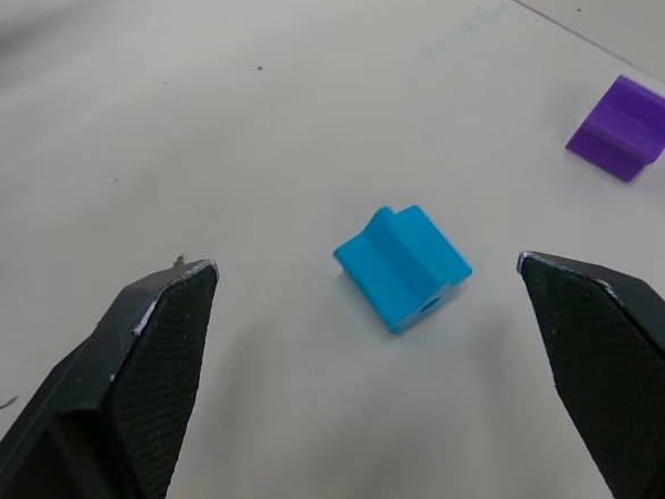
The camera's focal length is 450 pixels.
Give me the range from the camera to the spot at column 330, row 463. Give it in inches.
That's 4.2 inches.
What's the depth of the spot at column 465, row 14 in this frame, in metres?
It's 0.229 metres away.
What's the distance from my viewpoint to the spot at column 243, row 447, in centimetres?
Roughly 10.7 centimetres.
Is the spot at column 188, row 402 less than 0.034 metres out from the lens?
Nope
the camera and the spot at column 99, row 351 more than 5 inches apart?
Nope
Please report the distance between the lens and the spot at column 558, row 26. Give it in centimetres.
Roughly 22.8 centimetres.
